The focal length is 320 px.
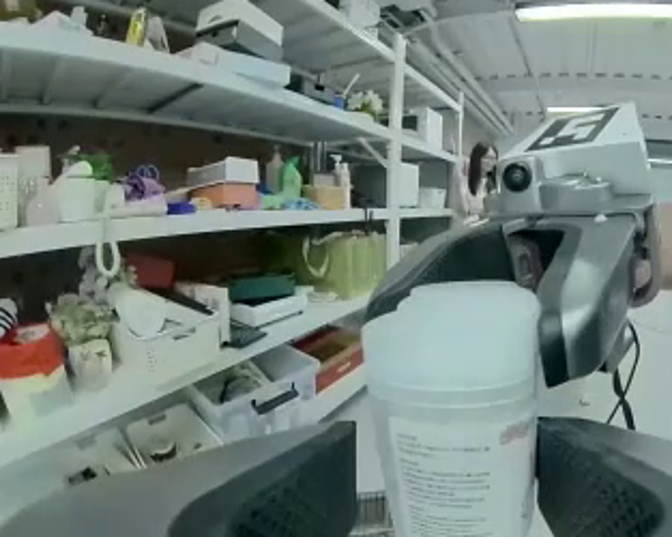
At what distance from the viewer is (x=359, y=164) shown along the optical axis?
197.6 cm

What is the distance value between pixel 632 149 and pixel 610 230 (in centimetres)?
5.0

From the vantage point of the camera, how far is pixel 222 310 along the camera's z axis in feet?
3.379

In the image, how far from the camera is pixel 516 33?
2.489 m

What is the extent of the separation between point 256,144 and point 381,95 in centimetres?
100.6

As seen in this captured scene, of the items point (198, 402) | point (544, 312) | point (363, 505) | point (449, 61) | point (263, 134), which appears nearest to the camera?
point (544, 312)

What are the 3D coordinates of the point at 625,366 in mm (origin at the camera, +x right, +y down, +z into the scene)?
(1887, 706, 1545)

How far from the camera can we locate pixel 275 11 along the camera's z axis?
115.7cm

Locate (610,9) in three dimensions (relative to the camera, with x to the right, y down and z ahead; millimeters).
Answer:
(1617, -1763, 1241)

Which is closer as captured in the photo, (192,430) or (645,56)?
(192,430)

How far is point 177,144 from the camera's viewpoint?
4.708ft

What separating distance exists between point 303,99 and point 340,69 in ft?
2.680

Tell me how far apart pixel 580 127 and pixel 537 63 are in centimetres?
437.8

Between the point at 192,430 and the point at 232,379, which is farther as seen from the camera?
the point at 232,379

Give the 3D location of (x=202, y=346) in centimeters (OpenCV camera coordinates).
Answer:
(-38.6, 21.9, 95.2)

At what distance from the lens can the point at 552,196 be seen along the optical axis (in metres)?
0.138

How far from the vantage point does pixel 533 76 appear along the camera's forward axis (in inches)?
131.68

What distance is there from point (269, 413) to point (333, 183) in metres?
0.959

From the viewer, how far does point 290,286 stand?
131.6 centimetres

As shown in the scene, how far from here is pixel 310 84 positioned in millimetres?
1157

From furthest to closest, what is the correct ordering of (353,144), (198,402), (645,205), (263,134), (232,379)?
(353,144)
(263,134)
(232,379)
(198,402)
(645,205)

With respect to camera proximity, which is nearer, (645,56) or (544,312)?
(544,312)

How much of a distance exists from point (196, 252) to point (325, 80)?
128.1cm
